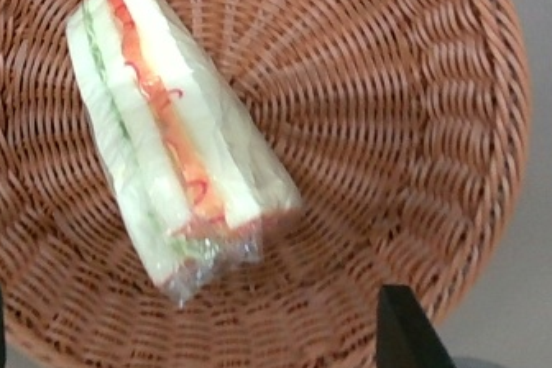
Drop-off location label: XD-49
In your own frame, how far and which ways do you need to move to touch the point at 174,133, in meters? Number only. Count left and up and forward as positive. (0.013, 0.022, 0.084)
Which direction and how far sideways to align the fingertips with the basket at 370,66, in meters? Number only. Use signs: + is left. -0.078
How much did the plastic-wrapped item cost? Can't tell from the photo.
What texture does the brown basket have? It has a woven, wicker-like texture.
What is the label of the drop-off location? XD-49
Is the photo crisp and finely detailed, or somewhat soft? The photo is somewhat soft, with fine details slightly blurred.
